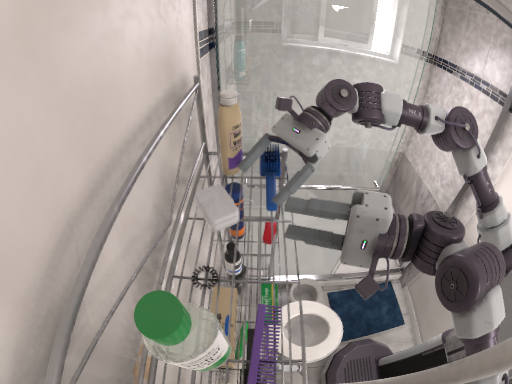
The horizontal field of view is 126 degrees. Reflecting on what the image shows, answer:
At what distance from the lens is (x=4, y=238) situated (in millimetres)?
89

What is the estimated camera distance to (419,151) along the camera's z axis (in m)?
1.551

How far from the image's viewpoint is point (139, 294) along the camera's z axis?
0.960 ft

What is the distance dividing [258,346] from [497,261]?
32.9cm

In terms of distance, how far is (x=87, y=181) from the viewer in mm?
192

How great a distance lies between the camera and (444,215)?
0.766 feet

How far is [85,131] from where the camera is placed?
18.2cm

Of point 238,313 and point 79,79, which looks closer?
point 79,79

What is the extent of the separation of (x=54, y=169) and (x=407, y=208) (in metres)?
2.180

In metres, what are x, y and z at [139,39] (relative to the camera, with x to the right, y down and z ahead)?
(-0.164, -0.215, 0.251)

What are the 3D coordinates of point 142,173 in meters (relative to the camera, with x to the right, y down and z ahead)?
(-0.168, -0.027, 0.317)

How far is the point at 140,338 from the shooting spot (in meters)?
0.273

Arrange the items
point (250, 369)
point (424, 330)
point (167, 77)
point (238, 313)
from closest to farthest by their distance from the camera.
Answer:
point (250, 369), point (167, 77), point (238, 313), point (424, 330)

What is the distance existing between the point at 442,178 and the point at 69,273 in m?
1.875

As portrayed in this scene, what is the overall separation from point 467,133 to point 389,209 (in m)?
0.337

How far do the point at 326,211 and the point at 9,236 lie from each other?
323 mm

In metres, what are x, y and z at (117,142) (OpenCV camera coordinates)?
(-0.168, -0.060, 0.244)

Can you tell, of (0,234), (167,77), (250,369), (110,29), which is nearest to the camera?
(0,234)

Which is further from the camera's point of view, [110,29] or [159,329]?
[110,29]

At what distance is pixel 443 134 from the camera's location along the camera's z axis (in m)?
0.380

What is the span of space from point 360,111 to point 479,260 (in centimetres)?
34.6

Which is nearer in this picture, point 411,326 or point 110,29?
point 110,29

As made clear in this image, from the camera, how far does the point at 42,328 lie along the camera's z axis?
108 millimetres
